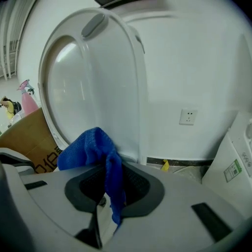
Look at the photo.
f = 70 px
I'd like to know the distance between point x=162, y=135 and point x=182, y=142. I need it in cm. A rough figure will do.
15 cm
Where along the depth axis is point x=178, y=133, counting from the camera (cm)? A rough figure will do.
40 cm
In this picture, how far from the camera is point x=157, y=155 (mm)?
543 mm
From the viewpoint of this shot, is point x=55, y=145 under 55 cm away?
yes
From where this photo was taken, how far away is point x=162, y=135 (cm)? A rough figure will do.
44 cm
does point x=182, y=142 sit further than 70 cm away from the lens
no
